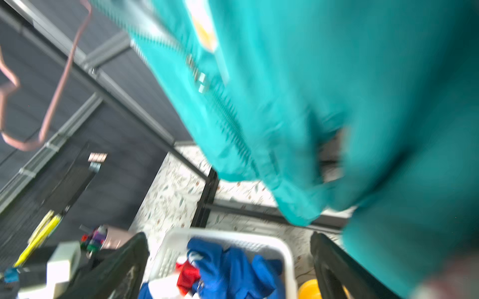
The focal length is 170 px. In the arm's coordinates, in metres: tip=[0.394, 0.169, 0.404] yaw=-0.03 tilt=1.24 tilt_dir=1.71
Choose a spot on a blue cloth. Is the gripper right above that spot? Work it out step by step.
Blue cloth: at (233, 278)
Going straight down, the gripper lands at: (309, 290)
Error right in the picture ~ -0.133 m
Error up in the picture ~ 0.016 m
Picture right, in the arm's axes = (cos(yaw), sin(yaw)) = (cos(-0.03), sin(-0.03)) = (1.000, -0.030)
Picture up, in the arm's axes = (-sin(yaw), cos(yaw)) = (0.030, 1.000)
Move = error right * picture right + error up * picture up = -0.133 * (1.000, -0.030) + 0.016 * (0.030, 1.000) = (-0.133, 0.020) m
New position = tip + move = (0.394, 0.169) + (-0.133, 0.020) = (0.261, 0.189) m
Distance to move = sqrt((-0.133)**2 + 0.020**2) = 0.134 m
Lined up (within 0.02 m)? 0.134 >= 0.02, so no
